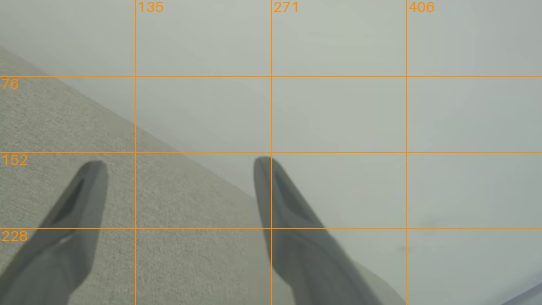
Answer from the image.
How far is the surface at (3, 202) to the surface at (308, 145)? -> 570 mm
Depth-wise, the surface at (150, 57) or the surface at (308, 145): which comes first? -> the surface at (150, 57)
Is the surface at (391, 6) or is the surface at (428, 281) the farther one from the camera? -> the surface at (428, 281)
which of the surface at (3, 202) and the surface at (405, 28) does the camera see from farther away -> the surface at (405, 28)
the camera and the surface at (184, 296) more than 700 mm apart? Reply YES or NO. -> NO
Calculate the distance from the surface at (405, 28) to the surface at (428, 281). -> 736 mm
